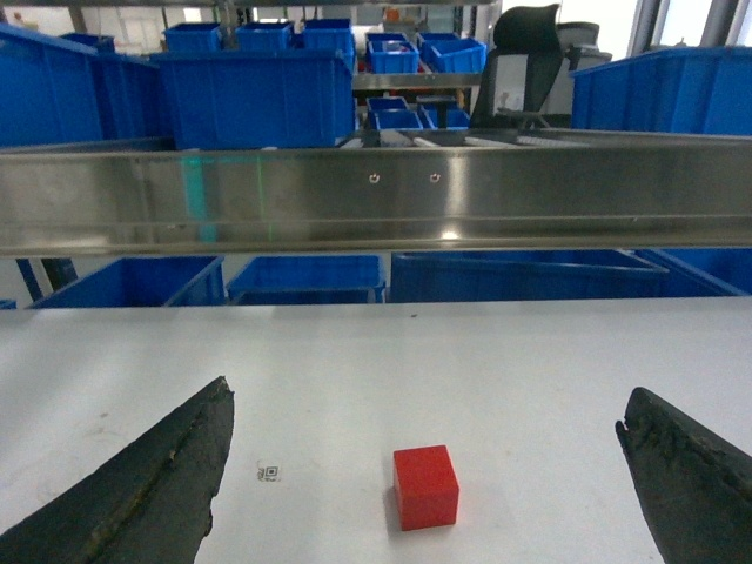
Question: What's the range from the camera to the white tabletop?
Answer: ~463 mm

Question: How far should the jaws open to grab the magnetic block?
Answer: ~37 mm

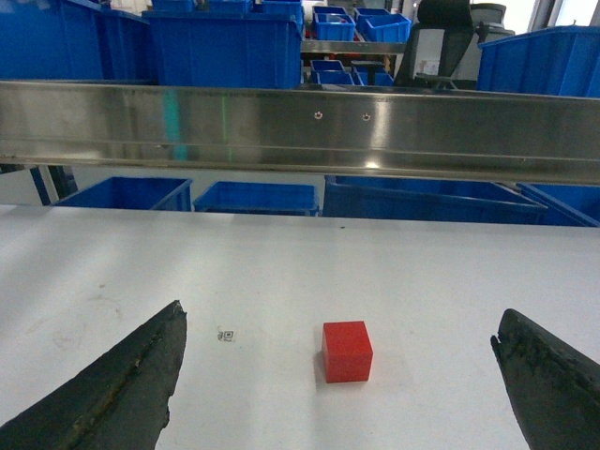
Question: What's the range from the camera to the red magnetic block?
Answer: ~295 mm

Question: How far should the jaws open to grab the red magnetic block?
Answer: ~39 mm

